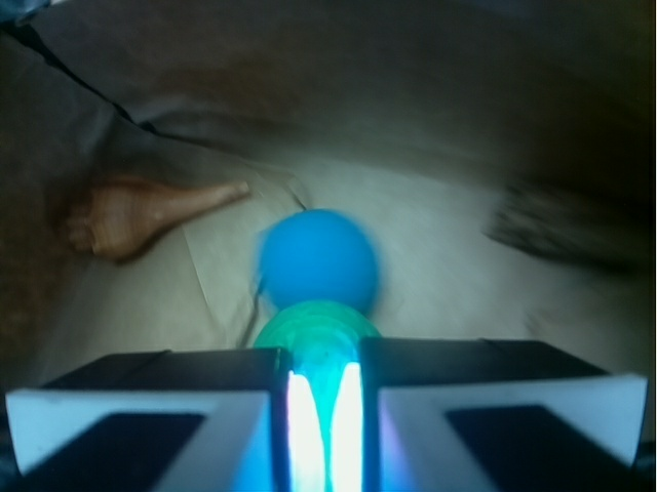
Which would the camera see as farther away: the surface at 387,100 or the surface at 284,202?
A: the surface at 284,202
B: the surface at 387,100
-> A
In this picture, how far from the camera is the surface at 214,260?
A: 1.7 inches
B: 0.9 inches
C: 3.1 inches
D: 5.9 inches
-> D
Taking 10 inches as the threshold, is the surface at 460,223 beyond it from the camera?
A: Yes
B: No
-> B
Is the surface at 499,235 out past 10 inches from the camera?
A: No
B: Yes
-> A
